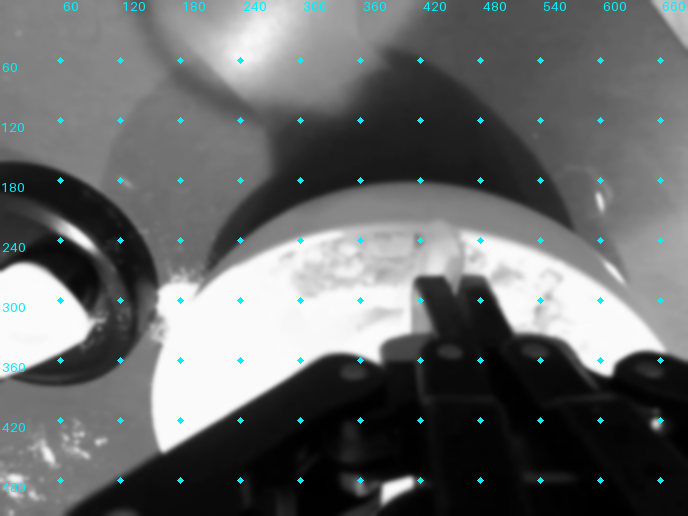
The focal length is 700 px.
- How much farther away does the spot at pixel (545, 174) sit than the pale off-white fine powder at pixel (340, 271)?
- About 4.5 cm.
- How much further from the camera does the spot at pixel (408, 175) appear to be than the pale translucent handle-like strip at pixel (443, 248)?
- It's 6.3 cm deeper.
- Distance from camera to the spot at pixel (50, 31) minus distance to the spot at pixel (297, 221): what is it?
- Around 3.7 cm deeper.
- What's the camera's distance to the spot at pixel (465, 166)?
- 23.7 cm.
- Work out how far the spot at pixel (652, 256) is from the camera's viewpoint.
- Roughly 24.6 cm from the viewpoint.
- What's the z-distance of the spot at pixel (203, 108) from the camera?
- 23.8 cm or so.
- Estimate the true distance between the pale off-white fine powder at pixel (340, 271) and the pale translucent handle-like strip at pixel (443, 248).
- My estimate is 2.9 cm.
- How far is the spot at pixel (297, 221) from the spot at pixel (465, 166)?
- Close to 7.3 cm.
